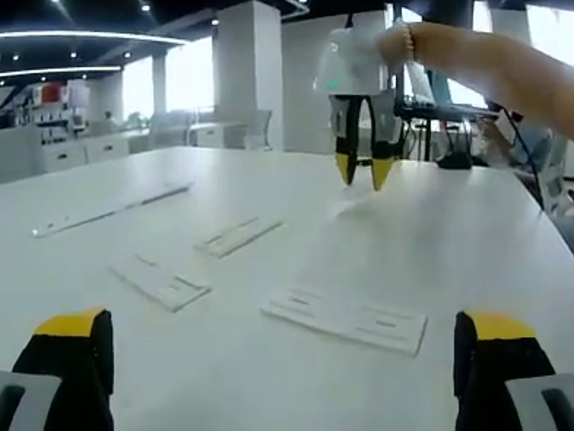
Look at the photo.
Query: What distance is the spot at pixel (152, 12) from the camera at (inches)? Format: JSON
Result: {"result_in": 148.8}
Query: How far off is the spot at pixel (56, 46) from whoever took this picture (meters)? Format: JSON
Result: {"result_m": 3.944}
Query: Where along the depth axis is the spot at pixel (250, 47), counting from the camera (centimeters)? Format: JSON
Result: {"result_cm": 378.3}
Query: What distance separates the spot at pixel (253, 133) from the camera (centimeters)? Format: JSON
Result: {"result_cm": 338.9}
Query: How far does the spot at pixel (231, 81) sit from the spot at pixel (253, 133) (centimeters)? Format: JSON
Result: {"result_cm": 125.0}
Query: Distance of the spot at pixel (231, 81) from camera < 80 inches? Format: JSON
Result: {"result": false}
